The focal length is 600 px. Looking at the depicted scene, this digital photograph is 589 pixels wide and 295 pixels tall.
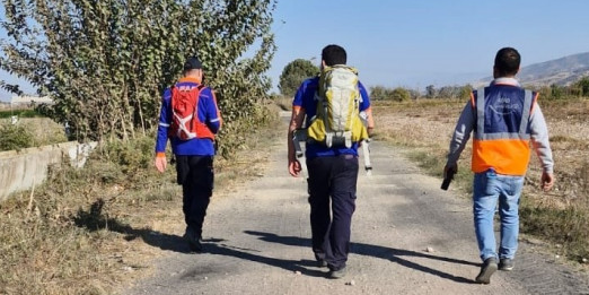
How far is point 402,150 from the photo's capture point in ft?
56.5

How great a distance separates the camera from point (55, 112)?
1132 centimetres

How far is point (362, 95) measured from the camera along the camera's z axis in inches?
205

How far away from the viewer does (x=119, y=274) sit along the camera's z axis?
534 centimetres

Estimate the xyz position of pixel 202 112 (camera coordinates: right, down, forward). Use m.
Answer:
(-0.95, -0.36, 6.21)

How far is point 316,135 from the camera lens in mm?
5016

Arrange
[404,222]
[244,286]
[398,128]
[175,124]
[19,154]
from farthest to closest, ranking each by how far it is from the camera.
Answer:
[398,128] → [19,154] → [404,222] → [175,124] → [244,286]

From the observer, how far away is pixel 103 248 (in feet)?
19.8

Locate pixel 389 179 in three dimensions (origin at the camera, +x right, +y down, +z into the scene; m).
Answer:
(1.80, 0.59, 11.31)

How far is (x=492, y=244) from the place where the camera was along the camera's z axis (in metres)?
5.04

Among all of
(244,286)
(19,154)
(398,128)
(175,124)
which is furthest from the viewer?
(398,128)

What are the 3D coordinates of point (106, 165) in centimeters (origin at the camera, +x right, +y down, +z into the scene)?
(-299, 28, 961)

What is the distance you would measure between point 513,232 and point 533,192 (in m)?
4.70

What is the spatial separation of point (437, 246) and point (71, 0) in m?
8.23

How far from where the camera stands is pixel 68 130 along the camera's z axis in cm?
1147

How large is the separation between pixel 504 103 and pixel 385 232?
8.40ft

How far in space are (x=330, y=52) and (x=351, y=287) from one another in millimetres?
1964

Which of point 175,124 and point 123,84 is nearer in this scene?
point 175,124

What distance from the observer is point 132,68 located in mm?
11205

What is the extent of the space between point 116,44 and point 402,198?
236 inches

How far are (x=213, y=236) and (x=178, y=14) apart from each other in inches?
225

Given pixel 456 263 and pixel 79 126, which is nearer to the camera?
pixel 456 263

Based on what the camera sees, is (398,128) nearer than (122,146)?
No
